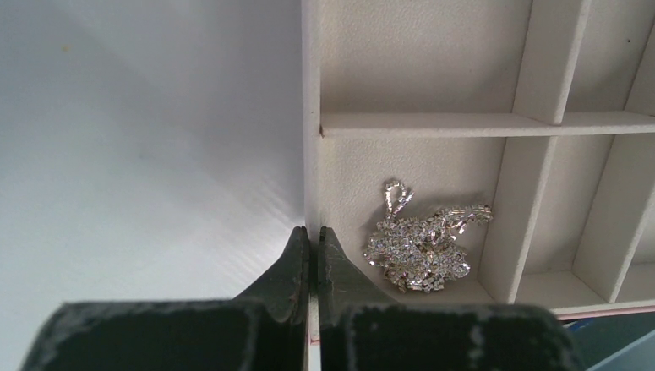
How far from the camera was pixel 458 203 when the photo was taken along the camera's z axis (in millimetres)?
169

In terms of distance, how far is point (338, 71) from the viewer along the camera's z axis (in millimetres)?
139

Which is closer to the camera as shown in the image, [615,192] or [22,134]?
[22,134]

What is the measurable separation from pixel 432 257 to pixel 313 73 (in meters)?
0.103

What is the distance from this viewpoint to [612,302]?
0.591ft

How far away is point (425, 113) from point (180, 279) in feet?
0.499

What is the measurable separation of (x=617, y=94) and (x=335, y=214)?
13.8 centimetres

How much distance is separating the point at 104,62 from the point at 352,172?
0.109 meters

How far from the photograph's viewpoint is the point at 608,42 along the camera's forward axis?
6.17 inches

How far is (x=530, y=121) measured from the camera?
0.471 ft

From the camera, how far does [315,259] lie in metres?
0.118

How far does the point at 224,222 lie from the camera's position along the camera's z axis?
0.605 feet

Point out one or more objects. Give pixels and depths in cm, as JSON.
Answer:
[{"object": "pink tray", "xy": [312, 88], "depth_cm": 11.5}]

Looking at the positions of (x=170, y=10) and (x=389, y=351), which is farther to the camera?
(x=170, y=10)

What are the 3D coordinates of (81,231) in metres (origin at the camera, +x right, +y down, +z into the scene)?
(-0.120, 0.022, 0.172)

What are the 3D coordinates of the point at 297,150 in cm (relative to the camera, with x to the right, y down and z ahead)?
(-1.5, -1.7, 17.4)

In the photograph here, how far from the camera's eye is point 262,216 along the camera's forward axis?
0.187m
